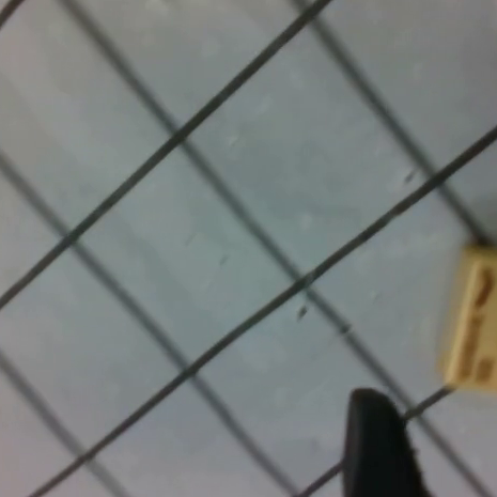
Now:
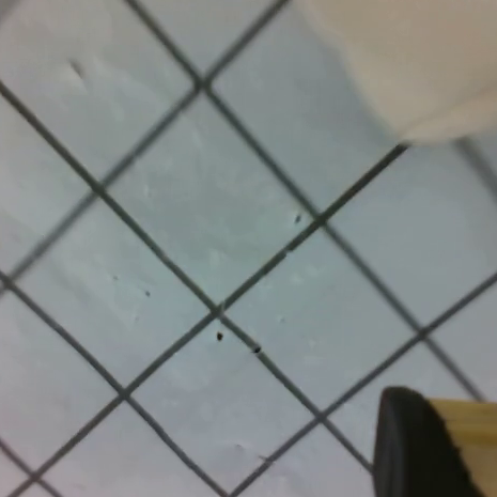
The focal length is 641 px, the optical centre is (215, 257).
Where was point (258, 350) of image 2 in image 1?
[346, 329]
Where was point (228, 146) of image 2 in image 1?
[332, 90]
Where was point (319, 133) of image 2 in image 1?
[442, 77]
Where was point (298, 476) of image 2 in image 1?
hidden
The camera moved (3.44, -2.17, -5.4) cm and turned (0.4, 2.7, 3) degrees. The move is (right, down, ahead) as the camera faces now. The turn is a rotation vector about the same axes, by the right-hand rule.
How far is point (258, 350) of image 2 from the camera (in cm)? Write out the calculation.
In image 1: (346, 329)
Lens distortion: small
Corrected for the turn = (346, 329) rotated by (-0.4, -2.7, -3) degrees = (319, 327)
Parallax in x = 319 - 258 = 61 px
Pixels from centre = 319 - 215 = 104 px
Depth = (focal length * move right - pixels from centre * move ahead) / parallax = (641 * 3.44 - 104 * (-5.4)) / 61 = (2205.04 - (-561.6)) / 61 = 2766.64 / 61 = 45.4 cm
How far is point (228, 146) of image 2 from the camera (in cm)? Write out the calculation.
In image 1: (332, 90)
Lens distortion: small
Corrected for the turn = (332, 90) rotated by (-0.4, -2.7, -3) degrees = (292, 91)
Parallax in x = 292 - 228 = 64 px
Pixels from centre = 292 - 215 = 77 px
Depth = (focal length * move right - pixels from centre * move ahead) / parallax = (641 * 3.44 - 77 * (-5.4)) / 64 = (2205.04 - (-415.8)) / 64 = 2620.84 / 64 = 41.0 cm
